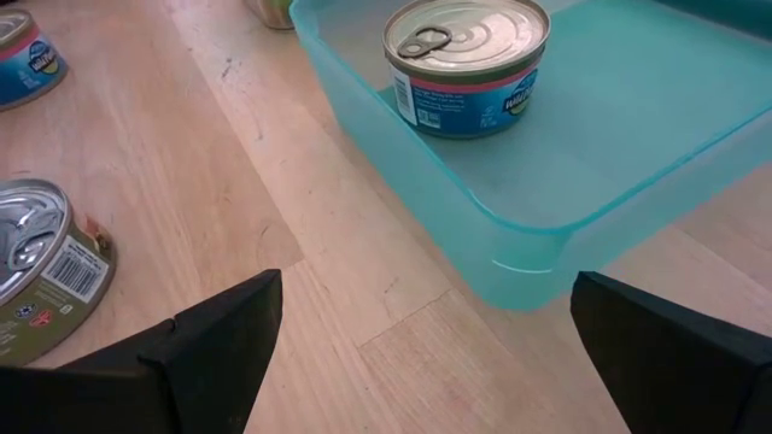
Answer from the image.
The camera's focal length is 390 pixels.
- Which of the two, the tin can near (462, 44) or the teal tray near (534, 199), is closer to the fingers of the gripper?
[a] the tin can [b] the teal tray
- b
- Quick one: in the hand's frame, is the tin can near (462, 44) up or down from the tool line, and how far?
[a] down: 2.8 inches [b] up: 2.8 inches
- b
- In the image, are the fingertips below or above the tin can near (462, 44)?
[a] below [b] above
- a
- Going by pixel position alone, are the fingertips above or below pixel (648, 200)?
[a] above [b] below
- b
